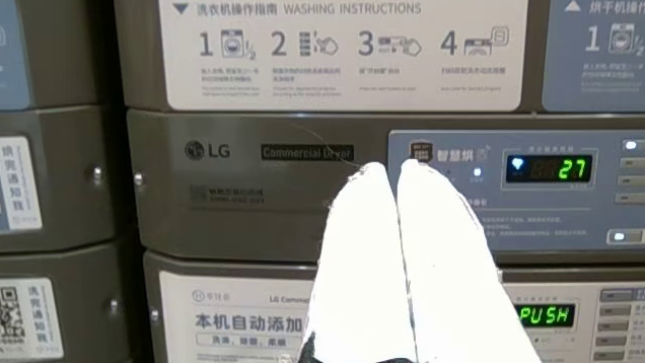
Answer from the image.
Prompt: Please tell me the depth of the spot at (208, 84) as seen from the camera. (Unit: cm) Tell me briefly.
Response: 53.6 centimetres or so.

Prompt: How far off is the spot at (547, 144) from the spot at (493, 127) (cm)? Answer in a sentence.
Response: That's roughly 4.6 centimetres.

Prompt: What depth does the camera see the spot at (547, 144) at (cm)? Answer in a sentence.
Response: The camera is 52.2 centimetres from the spot at (547, 144).

Prompt: From the camera, how far is the spot at (618, 237) (cm)? Answer in a sentence.
Response: It's about 54.4 centimetres away.

